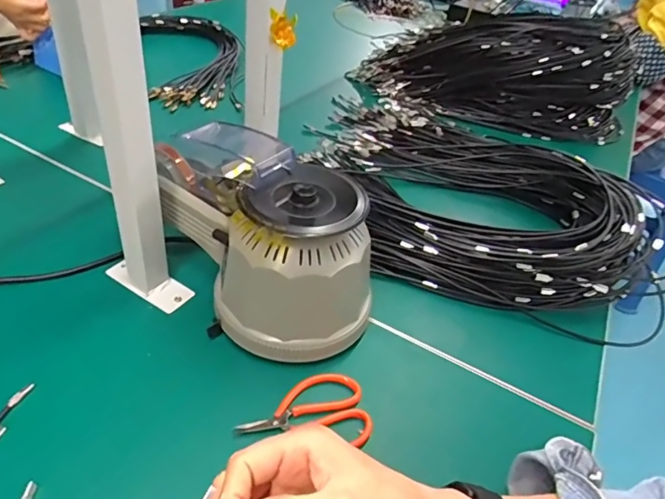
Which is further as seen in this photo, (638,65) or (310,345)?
(638,65)

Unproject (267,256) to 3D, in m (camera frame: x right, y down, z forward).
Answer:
(-0.056, 0.006, 0.412)

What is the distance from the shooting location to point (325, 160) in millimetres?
797

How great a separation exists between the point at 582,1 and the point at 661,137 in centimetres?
84.7

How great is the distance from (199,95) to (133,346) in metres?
0.604

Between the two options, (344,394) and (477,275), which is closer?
(344,394)

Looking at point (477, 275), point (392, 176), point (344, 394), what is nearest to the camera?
point (344, 394)

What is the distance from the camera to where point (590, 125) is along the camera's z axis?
101.5cm

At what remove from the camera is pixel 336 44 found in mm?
1456

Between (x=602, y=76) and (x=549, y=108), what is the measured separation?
10.9cm

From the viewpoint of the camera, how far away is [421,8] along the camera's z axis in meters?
1.694

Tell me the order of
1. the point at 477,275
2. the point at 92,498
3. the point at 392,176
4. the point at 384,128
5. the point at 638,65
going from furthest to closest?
1. the point at 638,65
2. the point at 384,128
3. the point at 392,176
4. the point at 477,275
5. the point at 92,498

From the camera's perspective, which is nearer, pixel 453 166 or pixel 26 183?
pixel 26 183

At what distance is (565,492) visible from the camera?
1.038 feet

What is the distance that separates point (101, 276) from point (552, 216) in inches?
24.62

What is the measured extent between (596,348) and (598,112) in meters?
0.671

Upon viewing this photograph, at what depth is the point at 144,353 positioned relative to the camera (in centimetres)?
46.0

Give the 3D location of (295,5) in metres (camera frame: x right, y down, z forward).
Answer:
(-0.126, -0.842, 1.650)

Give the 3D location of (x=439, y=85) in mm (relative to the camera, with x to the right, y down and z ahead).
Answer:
(223, -342, 1004)

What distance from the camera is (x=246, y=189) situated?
433mm

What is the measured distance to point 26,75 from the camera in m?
0.904

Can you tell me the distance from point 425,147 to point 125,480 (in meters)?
0.659

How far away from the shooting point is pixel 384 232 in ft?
1.950
